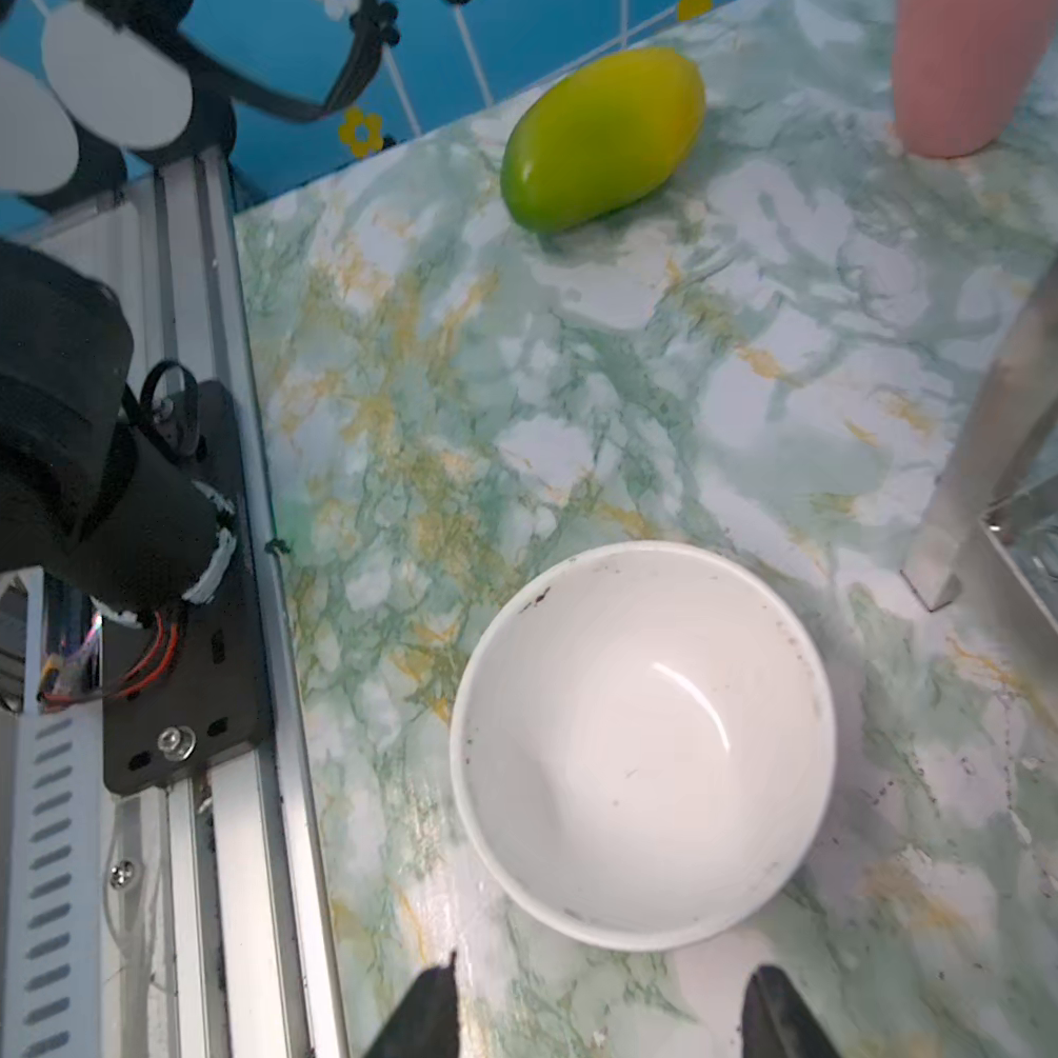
> How wide is the bowl at x=641, y=725, so I know how far to open the claw? A rough figure will do.
~12 cm
> Which is more close to camera, the bowl at x=641, y=725 or the green-yellow fruit?
the bowl
> Can you estimate how long the green-yellow fruit is? A rough figure will do.
~11 cm
